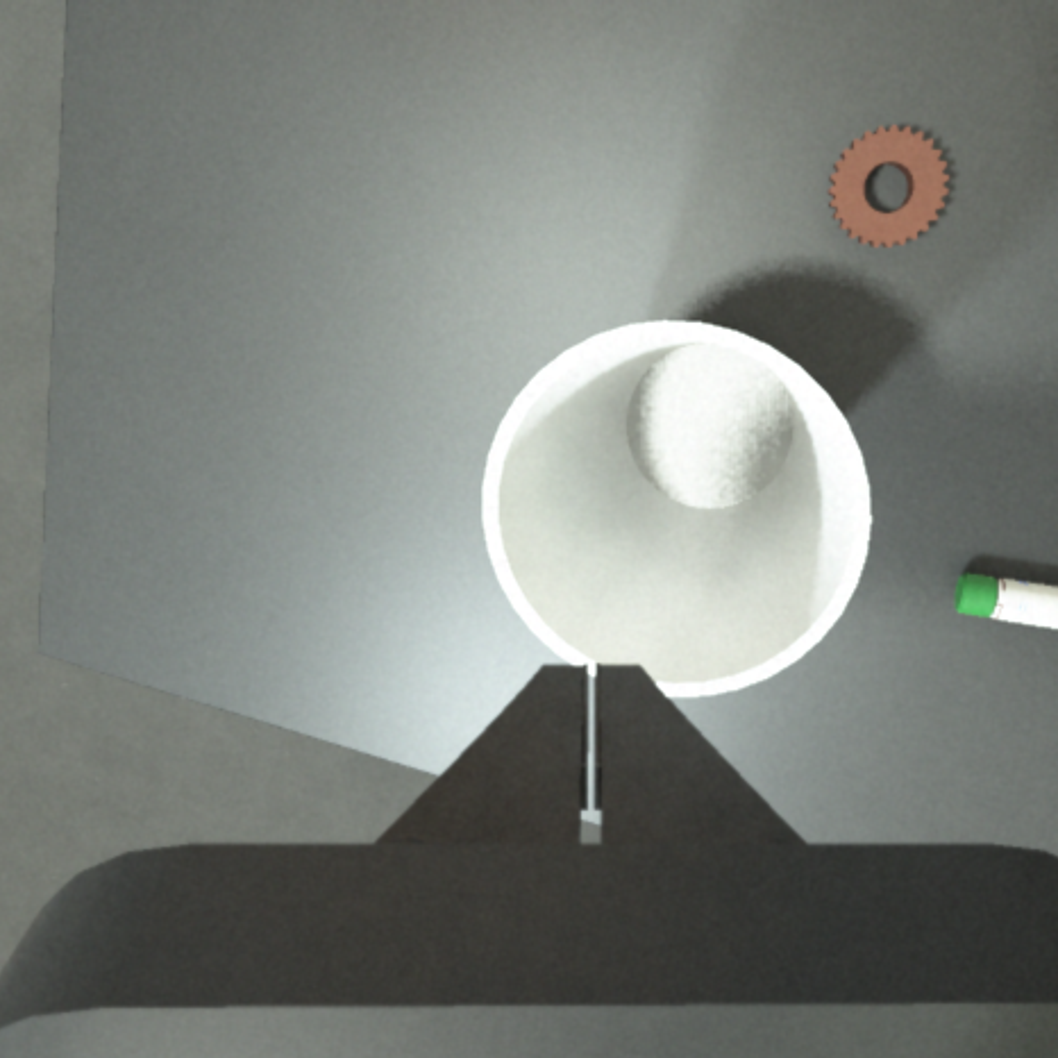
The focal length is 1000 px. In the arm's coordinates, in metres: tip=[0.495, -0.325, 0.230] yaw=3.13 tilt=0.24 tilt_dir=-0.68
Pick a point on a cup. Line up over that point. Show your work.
Cup: at (677, 507)
Where the gripper would land: (693, 450)
Error right in the image ≈ -0.004 m
Error up in the image ≈ -0.018 m
Image right, in the arm's axes = (cos(yaw), sin(yaw)) = (cos(3.13), sin(3.13)) = (-1.000, 0.012)
Image up, in the arm's axes = (-sin(yaw), cos(yaw)) = (-0.012, -1.000)
Move = error right × image right + error up × image up = -0.004 × (-1.000, 0.012) + (-0.018) × (-0.012, -1.000) = (0.004, 0.018) m
Goal = tip + move = (0.495, -0.325) + (0.004, 0.018) = (0.499, -0.307) m
Length of the move = √(0.004² + 0.018²) = 0.018 m
Lined up already (within 0.02 m)? 0.018 < 0.02, so yes
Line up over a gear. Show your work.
Gear: at (913, 171)
Where the gripper would land: (693, 450)
Error right in the image ≈ 0.058 m
Error up in the image ≈ 0.084 m
Image right, in the arm's axes = (cos(yaw), sin(yaw)) = (cos(3.13), sin(3.13)) = (-1.000, 0.012)
Image up, in the arm's axes = (-sin(yaw), cos(yaw)) = (-0.012, -1.000)
Move = error right × image right + error up × image up = 0.058 × (-1.000, 0.012) + 0.084 × (-0.012, -1.000) = (-0.059, -0.083) m
Goal = tip + move = (0.495, -0.325) + (-0.059, -0.083) = (0.436, -0.408) m
Length of the move = √((-0.059)² + (-0.083)²) = 0.102 m
Lined up already (within 0.02 m)? 0.102 ≥ 0.02, so no
